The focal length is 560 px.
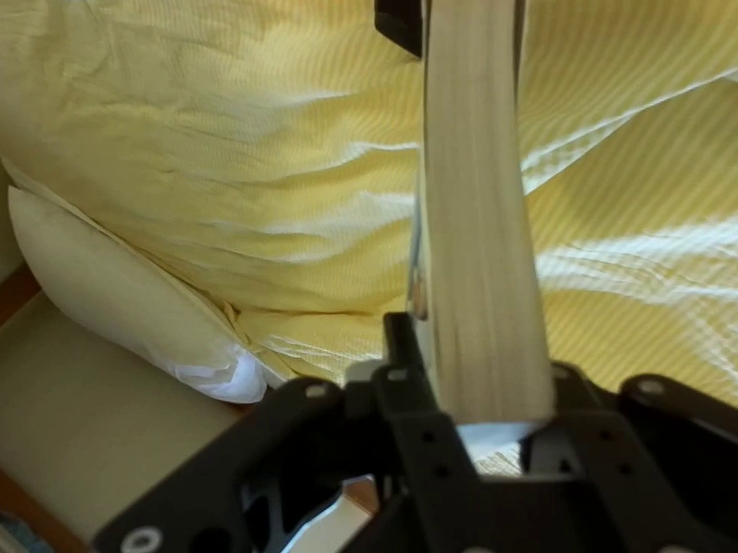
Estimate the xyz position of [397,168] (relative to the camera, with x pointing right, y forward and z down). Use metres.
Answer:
(0.025, 0.506, -0.097)

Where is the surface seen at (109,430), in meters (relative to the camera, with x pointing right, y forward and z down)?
(-0.650, 1.384, 0.386)

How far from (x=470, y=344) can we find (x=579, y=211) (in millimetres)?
321

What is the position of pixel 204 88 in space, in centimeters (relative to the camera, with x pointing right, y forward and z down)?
(-17.4, 59.2, -19.9)

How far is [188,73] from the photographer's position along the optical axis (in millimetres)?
587

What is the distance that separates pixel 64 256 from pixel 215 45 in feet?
2.661

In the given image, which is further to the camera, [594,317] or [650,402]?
[594,317]

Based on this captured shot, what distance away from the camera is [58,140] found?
92.6 centimetres

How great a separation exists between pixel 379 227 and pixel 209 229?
0.363 metres

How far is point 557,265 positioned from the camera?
454 millimetres

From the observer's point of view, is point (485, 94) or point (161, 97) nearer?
point (485, 94)

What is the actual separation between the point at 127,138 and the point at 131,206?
19.6 centimetres

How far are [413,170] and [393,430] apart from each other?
0.413 metres

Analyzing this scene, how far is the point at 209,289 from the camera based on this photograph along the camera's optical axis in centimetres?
110.8

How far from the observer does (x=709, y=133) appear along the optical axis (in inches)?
12.58

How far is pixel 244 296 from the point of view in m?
1.031

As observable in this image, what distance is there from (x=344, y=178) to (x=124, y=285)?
29.43 inches

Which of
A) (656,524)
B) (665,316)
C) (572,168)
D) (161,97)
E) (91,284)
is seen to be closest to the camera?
(656,524)

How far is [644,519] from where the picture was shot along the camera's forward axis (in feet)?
0.255

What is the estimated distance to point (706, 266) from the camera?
0.376 metres

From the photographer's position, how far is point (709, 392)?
460mm

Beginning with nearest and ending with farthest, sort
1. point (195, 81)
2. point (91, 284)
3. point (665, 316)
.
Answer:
point (665, 316), point (195, 81), point (91, 284)

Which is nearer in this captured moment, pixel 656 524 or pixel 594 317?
pixel 656 524
